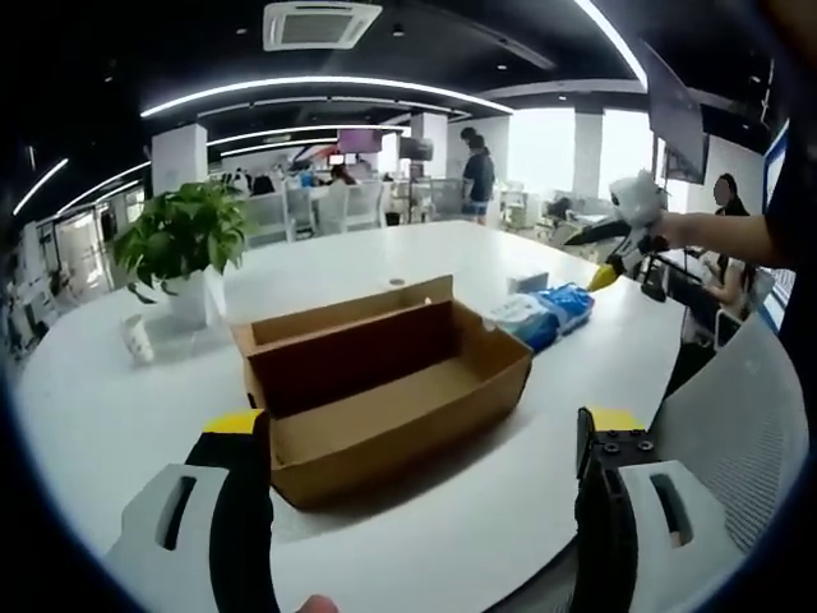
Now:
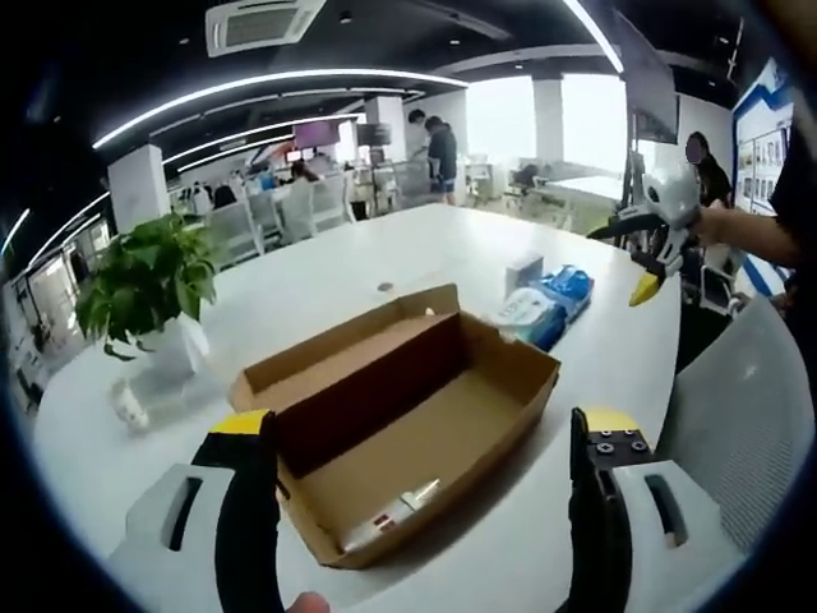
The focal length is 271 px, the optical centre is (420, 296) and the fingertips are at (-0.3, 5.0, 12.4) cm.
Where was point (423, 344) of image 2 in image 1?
[412, 322]
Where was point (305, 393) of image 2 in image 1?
[298, 340]
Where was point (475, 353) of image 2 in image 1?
[462, 342]
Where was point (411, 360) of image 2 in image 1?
[399, 334]
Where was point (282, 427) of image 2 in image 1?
[267, 364]
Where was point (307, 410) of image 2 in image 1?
[296, 354]
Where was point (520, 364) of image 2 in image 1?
[496, 352]
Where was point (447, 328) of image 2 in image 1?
[438, 314]
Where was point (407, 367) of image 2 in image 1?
[395, 339]
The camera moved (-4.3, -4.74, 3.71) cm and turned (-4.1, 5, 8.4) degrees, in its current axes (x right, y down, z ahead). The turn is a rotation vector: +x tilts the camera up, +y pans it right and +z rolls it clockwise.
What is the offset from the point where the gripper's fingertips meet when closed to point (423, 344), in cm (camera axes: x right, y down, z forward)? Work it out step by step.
Match in image 1: (412, 322)
Lens distortion: small
With the camera's turn undone = (412, 322) rotated by (4.1, -5, -8.4) degrees = (391, 305)
Shift in y = 305 − 344 = -39 px
Pixels from centre = 305 − 296 = 9 px
Depth = (focal length × move down − pixels from centre × move ahead) / shift = (271 × (-4.74) − 9 × 3.71) / (-39) = (-1284.54 − 33.39) / (-39) = -1317.93 / (-39) = 33.8 cm
Right of the camera = (x − centre x) × depth / focal length = (423 − 420) × 33.8 / 271 = 0.4 cm
Down from the camera = (y − centre y) × depth / focal length = (344 − 296) × 33.8 / 271 = 6.0 cm
From the fingertips = (right, down, depth) − fingertips = (0.4, 6.0, 33.8) − (-0.3, 5.0, 12.4) = (0.7, 1.0, 21.4) cm
Between the fingers? no
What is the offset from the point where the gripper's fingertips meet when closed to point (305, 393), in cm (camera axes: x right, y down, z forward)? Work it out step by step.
Match in image 1: (298, 340)
Lens distortion: too large to triangulate
Depth by eye ≈ 25.1 cm
Right of the camera ≈ -12.0 cm
Down from the camera ≈ 10.2 cm
From the fingertips = (right, down, depth) − fingertips = (-12.0, 10.2, 25.1) − (-0.3, 5.0, 12.4) = (-11.7, 5.2, 12.7) cm
Between the fingers? no
